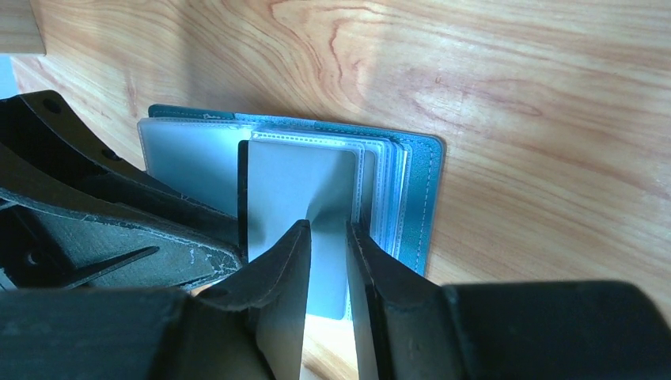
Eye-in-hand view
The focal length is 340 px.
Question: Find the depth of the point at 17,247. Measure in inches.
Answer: about 5.2 inches

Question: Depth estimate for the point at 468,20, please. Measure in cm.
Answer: about 11.5 centimeters

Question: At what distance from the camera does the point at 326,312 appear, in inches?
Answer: about 6.7 inches

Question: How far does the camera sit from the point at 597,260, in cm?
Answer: about 11.1 centimeters

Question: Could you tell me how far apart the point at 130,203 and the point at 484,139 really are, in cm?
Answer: about 15.5 centimeters

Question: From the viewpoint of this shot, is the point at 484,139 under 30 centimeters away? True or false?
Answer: true

